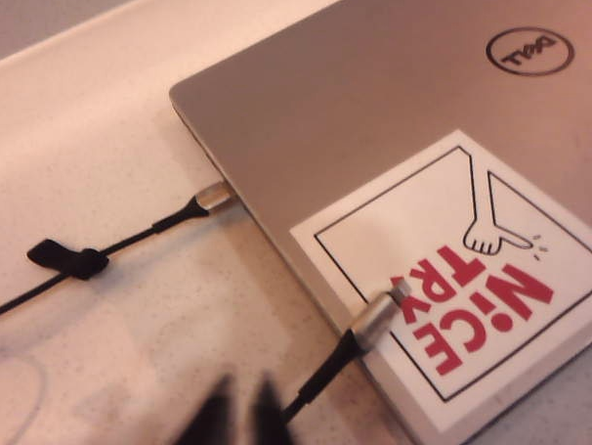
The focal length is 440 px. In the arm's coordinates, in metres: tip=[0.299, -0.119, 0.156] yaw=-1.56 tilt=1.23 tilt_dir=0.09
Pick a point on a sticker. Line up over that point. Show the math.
Sticker: pixel (455, 289)
Going straight down, the gripper lands: below the picture
Offset right in the picture ≈ 0.058 m
Offset up in the picture ≈ 0.049 m
Picture right, in the arm's axes = (cos(yaw), sin(yaw)) = (cos(-1.56), sin(-1.56)) = (0.011, -1.000)
Picture up, in the arm's axes = (-sin(yaw), cos(yaw)) = (1.000, 0.011)
Move = offset right × picture right + offset up × picture up = 0.058 × (0.011, -1.000) + 0.049 × (1.000, 0.011) = (0.050, -0.057) m
Goal = tip + move = (0.299, -0.119) + (0.050, -0.057) = (0.349, -0.176) m
Length of the move = √(0.050² + (-0.057)²) = 0.076 m
Already lined up (within 0.02 m)? 0.076 ≥ 0.02, so no
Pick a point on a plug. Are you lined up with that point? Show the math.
Plug: pixel (217, 196)
Going straight down, the gripper lands: below the picture
Offset right in the picture ≈ -0.039 m
Offset up in the picture ≈ 0.112 m
Picture right, in the arm's axes = (cos(yaw), sin(yaw)) = (cos(-1.56), sin(-1.56)) = (0.011, -1.000)
Picture up, in the arm's axes = (-sin(yaw), cos(yaw)) = (1.000, 0.011)
Move = offset right × picture right + offset up × picture up = -0.039 × (0.011, -1.000) + 0.112 × (1.000, 0.011) = (0.112, 0.040) m
Goal = tip + move = (0.299, -0.119) + (0.112, 0.040) = (0.411, -0.079) m
Length of the move = √(0.112² + 0.040²) = 0.119 m
Lined up (within 0.02 m)? 0.119 ≥ 0.02, so no
